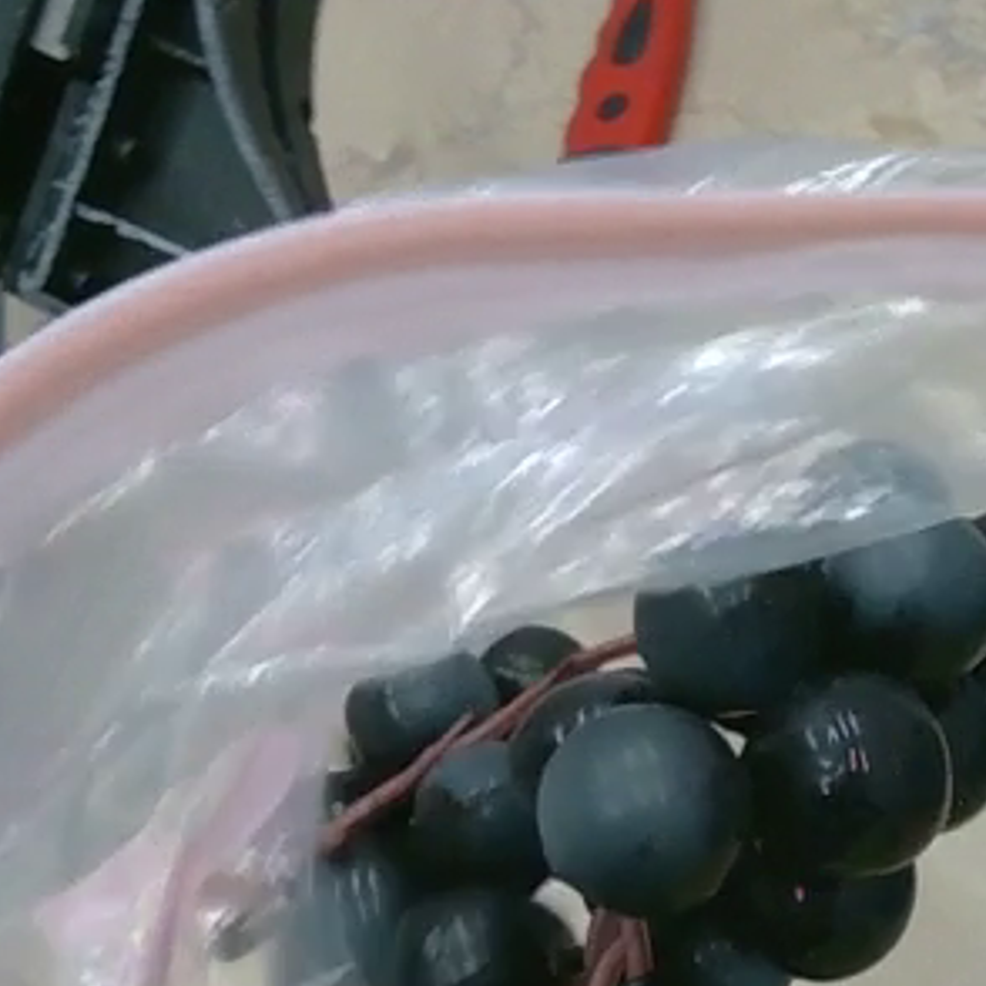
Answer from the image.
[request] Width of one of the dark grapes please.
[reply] About 21 millimeters
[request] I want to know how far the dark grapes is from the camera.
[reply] About 142 millimeters
